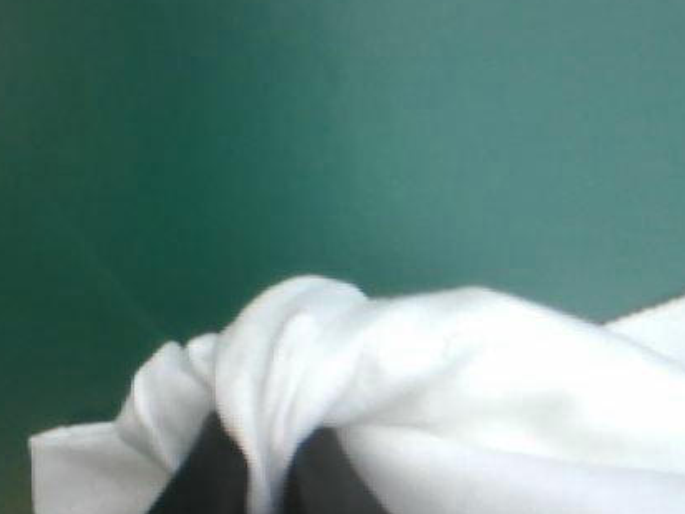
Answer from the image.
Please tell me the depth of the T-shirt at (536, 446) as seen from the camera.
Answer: Approx. 5 inches
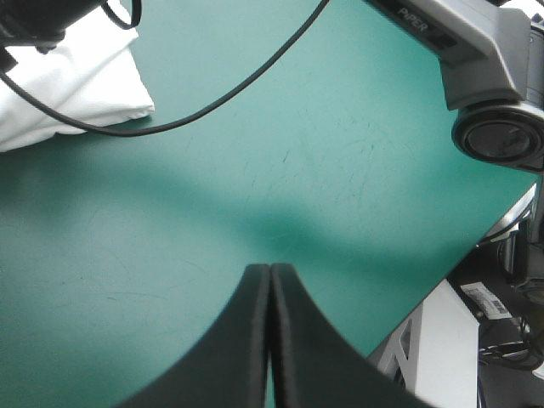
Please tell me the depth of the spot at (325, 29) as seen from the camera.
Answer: Approx. 24 inches
